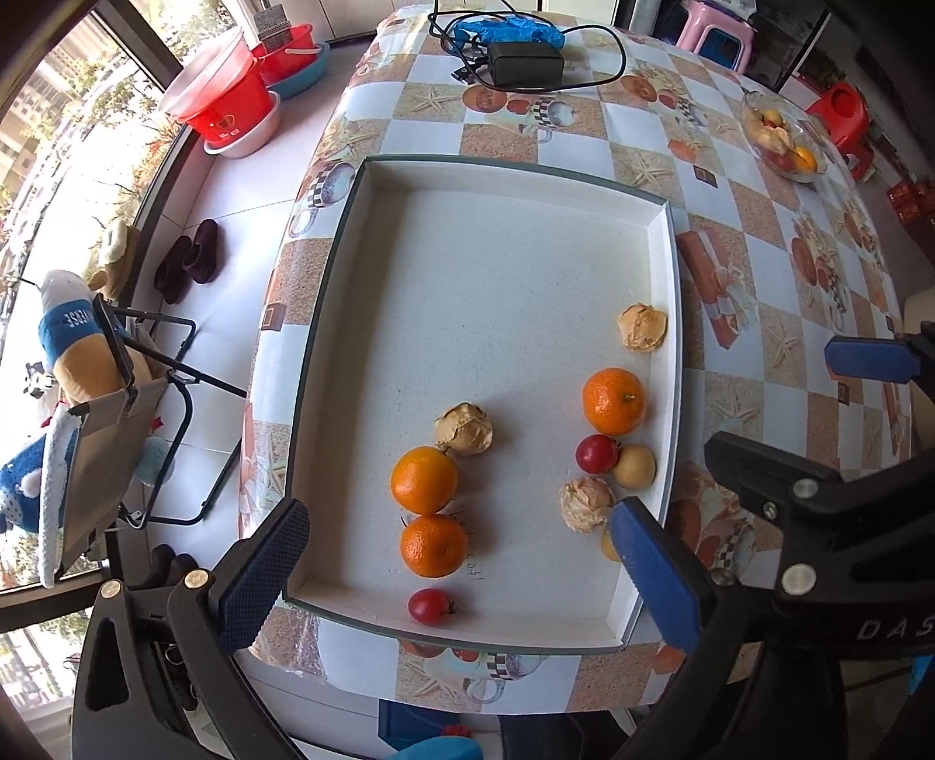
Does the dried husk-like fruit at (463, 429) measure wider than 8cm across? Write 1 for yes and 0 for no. 0
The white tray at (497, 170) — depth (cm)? 20cm.
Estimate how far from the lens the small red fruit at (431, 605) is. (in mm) 177mm.
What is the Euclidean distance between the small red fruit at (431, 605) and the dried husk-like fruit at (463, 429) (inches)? 4in.
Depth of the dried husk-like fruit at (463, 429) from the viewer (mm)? 180mm.
